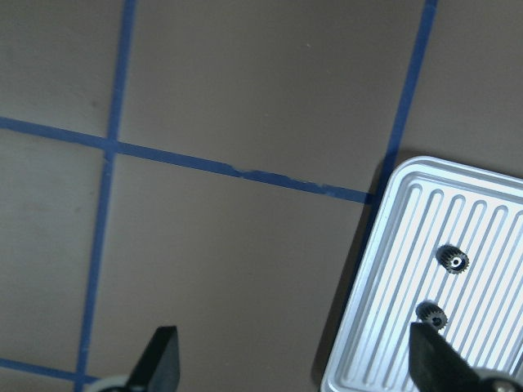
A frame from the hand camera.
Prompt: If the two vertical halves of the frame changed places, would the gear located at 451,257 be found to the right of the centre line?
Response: No

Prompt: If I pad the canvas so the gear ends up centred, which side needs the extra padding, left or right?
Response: Right

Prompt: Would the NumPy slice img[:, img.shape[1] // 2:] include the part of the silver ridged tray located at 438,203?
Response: Yes

